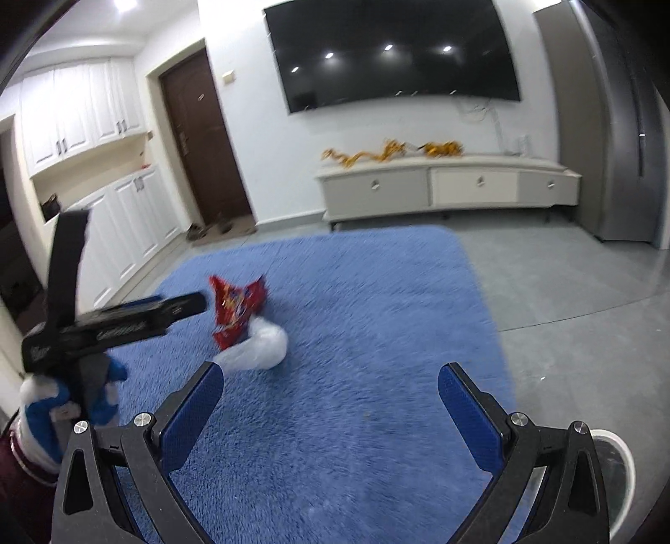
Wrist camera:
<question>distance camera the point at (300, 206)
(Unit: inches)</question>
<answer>70.1</answer>
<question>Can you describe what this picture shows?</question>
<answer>A gripper is held over a blue rug with a red shiny packet and a crumpled whitish piece of plastic on it, in a room with a wall-mounted TV, a low console, white cabinets and a brown door, while a gloved hand holds another gripper at the left.</answer>
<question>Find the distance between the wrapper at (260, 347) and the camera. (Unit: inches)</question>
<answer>8.8</answer>
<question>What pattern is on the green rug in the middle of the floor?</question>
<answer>The rug is blue rather than green, and it looks plain with no pattern.</answer>
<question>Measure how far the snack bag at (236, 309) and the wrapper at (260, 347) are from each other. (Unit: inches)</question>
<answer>3.0</answer>
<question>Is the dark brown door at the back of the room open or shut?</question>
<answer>The dark brown door looks shut.</answer>
